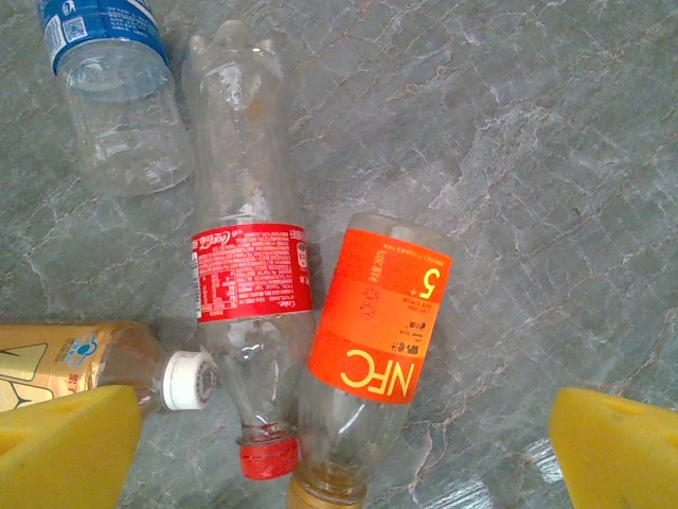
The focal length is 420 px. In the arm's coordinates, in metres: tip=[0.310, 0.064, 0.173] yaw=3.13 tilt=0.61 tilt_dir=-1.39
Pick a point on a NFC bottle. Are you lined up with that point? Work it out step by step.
NFC bottle: at (385, 296)
Going straight down, the gripper lands at: (372, 357)
Error right in the picture ≈ 0.007 m
Error up in the picture ≈ 0.028 m
Picture right, in the arm's axes = (cos(yaw), sin(yaw)) = (cos(3.13), sin(3.13)) = (-1.000, 0.012)
Picture up, in the arm's axes = (-sin(yaw), cos(yaw)) = (-0.012, -1.000)
Move = error right × picture right + error up × picture up = 0.007 × (-1.000, 0.012) + 0.028 × (-0.012, -1.000) = (-0.007, -0.028) m
Target = tip + move = (0.310, 0.064) + (-0.007, -0.028) = (0.303, 0.036) m
Length of the move = √((-0.007)² + (-0.028)²) = 0.029 m
Lined up (within 0.02 m)? 0.029 ≥ 0.02, so no
